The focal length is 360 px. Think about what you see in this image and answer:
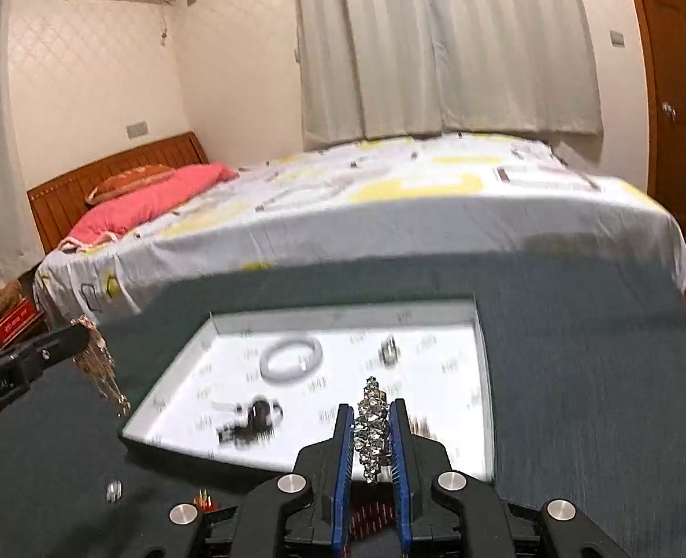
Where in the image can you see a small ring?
(388,351)

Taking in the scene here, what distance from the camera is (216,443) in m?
0.278

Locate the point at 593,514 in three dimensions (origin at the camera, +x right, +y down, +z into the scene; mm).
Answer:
(158, 144, 145)

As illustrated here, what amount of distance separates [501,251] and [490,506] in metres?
0.548

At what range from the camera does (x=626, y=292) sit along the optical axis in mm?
355

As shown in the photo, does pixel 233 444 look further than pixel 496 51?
No

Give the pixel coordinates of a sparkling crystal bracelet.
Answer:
[374,431]

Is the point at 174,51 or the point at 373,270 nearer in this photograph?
the point at 373,270

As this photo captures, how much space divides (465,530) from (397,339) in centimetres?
30.7

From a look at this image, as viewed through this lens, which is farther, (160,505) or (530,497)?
(160,505)

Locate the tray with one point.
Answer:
(482, 390)

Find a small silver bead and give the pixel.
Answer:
(114, 491)

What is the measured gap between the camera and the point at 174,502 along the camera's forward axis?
22.4 centimetres

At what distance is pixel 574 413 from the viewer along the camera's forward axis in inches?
8.71

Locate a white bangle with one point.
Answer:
(290, 358)

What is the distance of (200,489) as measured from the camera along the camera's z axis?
0.234 meters

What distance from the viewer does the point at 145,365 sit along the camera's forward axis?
421 mm

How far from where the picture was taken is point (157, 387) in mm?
333

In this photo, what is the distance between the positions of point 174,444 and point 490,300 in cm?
38.5

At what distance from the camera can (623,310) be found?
1.038ft

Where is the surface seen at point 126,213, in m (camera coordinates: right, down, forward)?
(-0.861, -0.288, 1.210)

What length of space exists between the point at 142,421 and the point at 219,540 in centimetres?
31.3
